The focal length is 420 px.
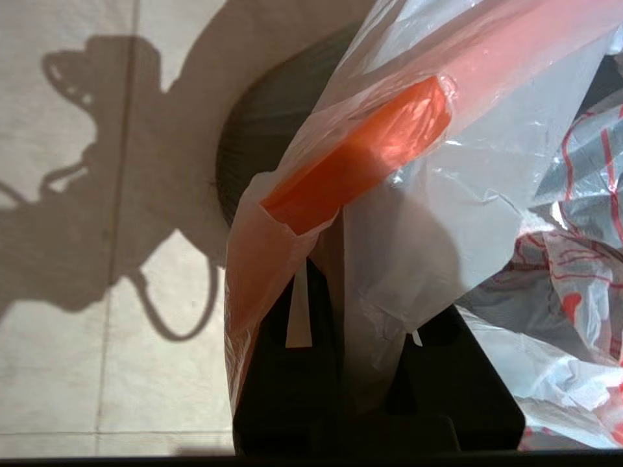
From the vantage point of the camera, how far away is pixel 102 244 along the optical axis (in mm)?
357

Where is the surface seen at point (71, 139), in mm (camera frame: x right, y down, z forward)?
(-194, -76, 337)

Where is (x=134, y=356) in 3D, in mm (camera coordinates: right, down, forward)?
(-163, 113, 382)

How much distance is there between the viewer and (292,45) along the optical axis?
1.256 ft

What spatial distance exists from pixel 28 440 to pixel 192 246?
0.737 ft

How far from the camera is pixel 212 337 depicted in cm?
40.4

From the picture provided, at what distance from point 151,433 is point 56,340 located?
128mm

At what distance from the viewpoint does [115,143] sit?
0.348 m

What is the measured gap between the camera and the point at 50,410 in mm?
368

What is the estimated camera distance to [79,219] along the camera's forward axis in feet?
1.142

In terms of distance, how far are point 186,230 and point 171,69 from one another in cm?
13.7

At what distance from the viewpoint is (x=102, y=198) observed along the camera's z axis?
0.351 metres

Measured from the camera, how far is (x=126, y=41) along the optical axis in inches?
13.38

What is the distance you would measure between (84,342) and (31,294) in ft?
0.196

